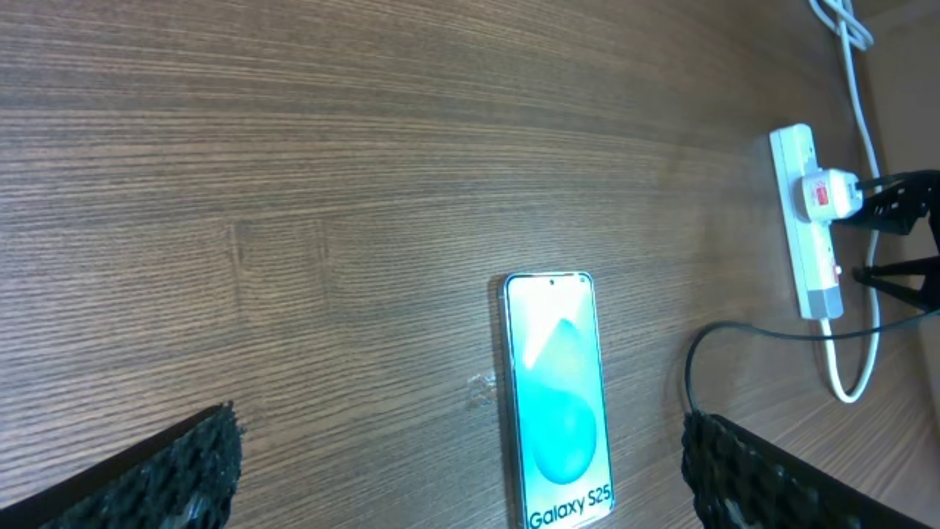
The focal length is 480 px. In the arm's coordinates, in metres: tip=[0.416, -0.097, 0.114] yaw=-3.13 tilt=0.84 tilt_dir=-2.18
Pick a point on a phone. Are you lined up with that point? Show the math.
Phone: pixel (550, 310)
Going straight down, the gripper lands at: (301, 391)
Offset right in the image: about 0.136 m
Offset up in the image: about 0.042 m
Image right, in the arm's axes = (cos(yaw), sin(yaw)) = (cos(-3.13), sin(-3.13)) = (-1.000, -0.012)
Image up, in the arm's axes = (-sin(yaw), cos(yaw)) = (0.012, -1.000)
Move = offset right * image right + offset up * image up = 0.136 * (-1.000, -0.012) + 0.042 * (0.012, -1.000) = (-0.135, -0.044) m
New position = tip + move = (0.416, -0.097) + (-0.135, -0.044) = (0.281, -0.141) m
Length of the move = sqrt((-0.135)^2 + (-0.044)^2) = 0.142 m
Lined up (within 0.02 m)? 0.142 >= 0.02, so no
